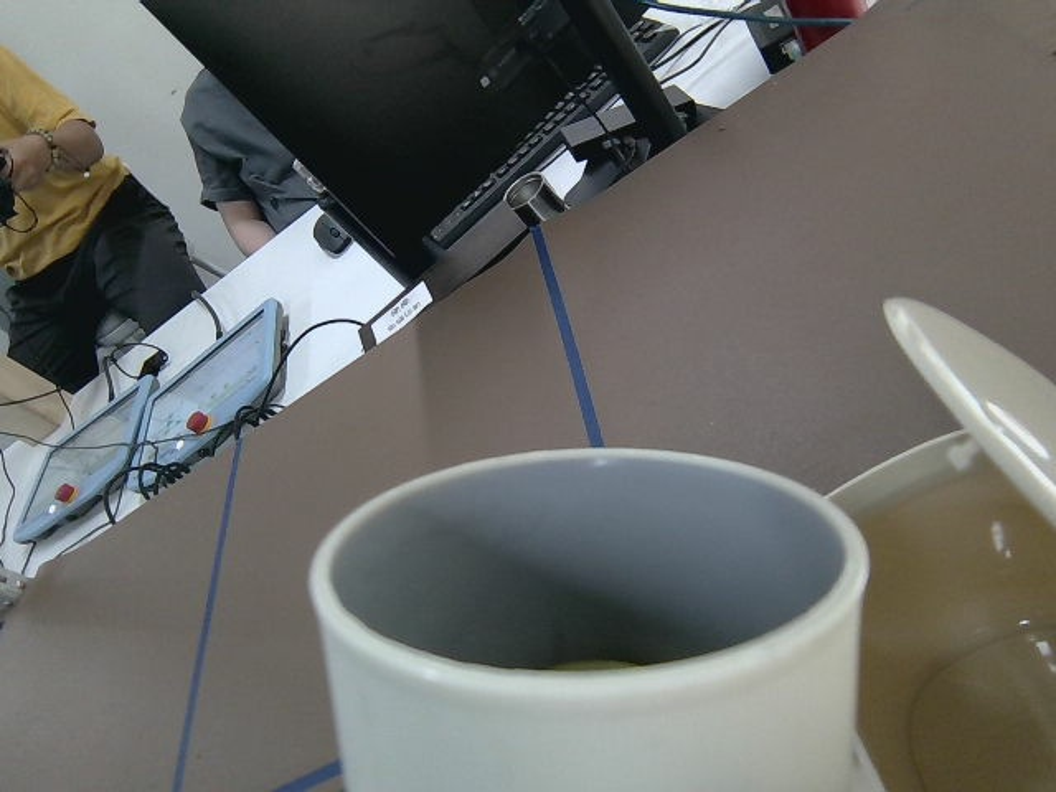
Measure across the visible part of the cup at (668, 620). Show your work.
Physical span ≈ 7.1 cm
Edge pixels: (319, 620), (858, 620)
Span in the image = 858 − 319 = 539 px
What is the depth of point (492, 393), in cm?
61.5
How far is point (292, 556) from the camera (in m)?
0.649
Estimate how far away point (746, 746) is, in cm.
9.0
